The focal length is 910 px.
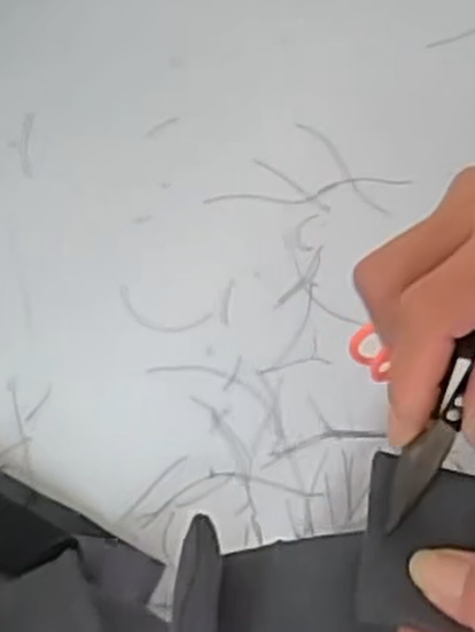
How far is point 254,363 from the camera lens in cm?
42.9

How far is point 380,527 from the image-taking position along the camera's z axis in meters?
0.258

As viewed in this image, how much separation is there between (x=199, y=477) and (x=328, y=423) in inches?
2.45

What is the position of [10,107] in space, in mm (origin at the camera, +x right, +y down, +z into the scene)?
(-116, -107, 467)

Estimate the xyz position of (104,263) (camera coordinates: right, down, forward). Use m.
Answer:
(-0.064, -0.026, 0.447)

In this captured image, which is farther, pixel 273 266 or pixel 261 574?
pixel 273 266

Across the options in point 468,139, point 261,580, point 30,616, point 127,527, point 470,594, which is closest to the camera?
point 470,594

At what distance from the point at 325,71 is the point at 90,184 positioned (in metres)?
0.137

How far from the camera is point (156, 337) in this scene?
434mm

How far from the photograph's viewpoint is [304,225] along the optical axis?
1.464 feet

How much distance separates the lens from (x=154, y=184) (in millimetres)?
460

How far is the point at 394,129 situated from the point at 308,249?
0.263 feet

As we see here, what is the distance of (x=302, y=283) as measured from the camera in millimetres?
438

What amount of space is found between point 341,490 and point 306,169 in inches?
6.17

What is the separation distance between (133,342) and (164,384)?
2.5 centimetres

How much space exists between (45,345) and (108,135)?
112 mm

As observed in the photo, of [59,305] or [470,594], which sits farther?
[59,305]

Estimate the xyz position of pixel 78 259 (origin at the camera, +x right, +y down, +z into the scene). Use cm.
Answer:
(-7.6, -2.8, 44.7)

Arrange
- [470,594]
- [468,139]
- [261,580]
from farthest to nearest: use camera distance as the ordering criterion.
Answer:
[468,139] > [261,580] > [470,594]

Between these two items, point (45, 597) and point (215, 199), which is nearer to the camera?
point (45, 597)

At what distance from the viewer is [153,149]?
0.462m

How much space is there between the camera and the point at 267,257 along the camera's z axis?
0.444 metres

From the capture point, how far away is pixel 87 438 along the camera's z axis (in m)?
0.423
